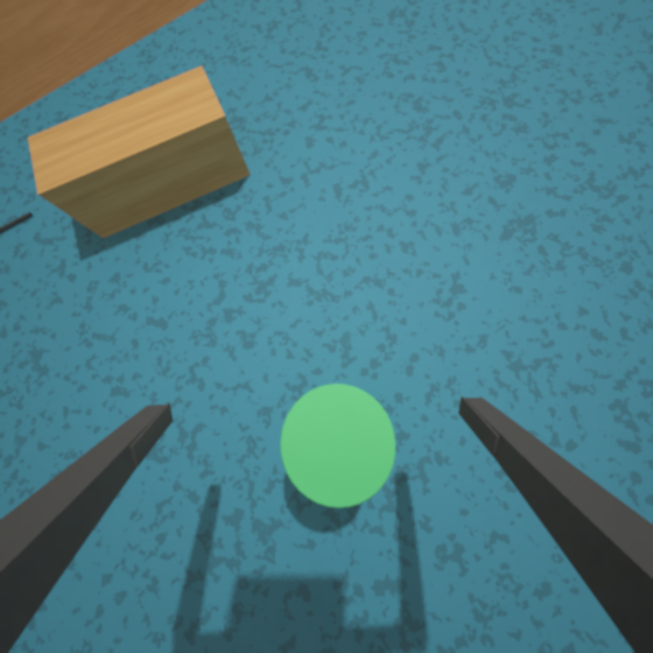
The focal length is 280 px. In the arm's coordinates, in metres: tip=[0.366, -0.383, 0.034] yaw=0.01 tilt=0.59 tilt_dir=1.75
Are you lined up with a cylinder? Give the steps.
Cylinder: at (337, 446)
Going straight down, the gripper lands at: (324, 407)
Gap right in the image ≈ 0.006 m
Gap up in the image ≈ -0.016 m
Image right, in the arm's axes = (cos(yaw), sin(yaw)) = (cos(0.01), sin(0.01)) = (1.000, 0.010)
Image up, in the arm's axes = (-sin(yaw), cos(yaw)) = (-0.010, 1.000)
Move = gap right × image right + gap up × image up = 0.006 × (1.000, 0.010) + (-0.016) × (-0.010, 1.000) = (0.006, -0.016) m
Goal = tip + move = (0.366, -0.383) + (0.006, -0.016) = (0.372, -0.399) m
Length of the move = √(0.006² + (-0.016)²) = 0.017 m
Lined up (within 0.02 m)? 0.017 < 0.02, so yes
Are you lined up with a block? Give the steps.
Block: at (138, 155)
Going straight down, the gripper lands at: (324, 407)
Gap right in the image ≈ -0.131 m
Gap up in the image ≈ 0.175 m
Image right, in the arm's axes = (cos(yaw), sin(yaw)) = (cos(0.01), sin(0.01)) = (1.000, 0.010)
Image up, in the arm's axes = (-sin(yaw), cos(yaw)) = (-0.010, 1.000)
Move = gap right × image right + gap up × image up = -0.131 × (1.000, 0.010) + 0.175 × (-0.010, 1.000) = (-0.133, 0.174) m
Goal = tip + move = (0.366, -0.383) + (-0.133, 0.174) = (0.233, -0.209) m
Length of the move = √((-0.133)² + 0.174²) = 0.219 m
Lined up (within 0.02 m)? 0.219 ≥ 0.02, so no
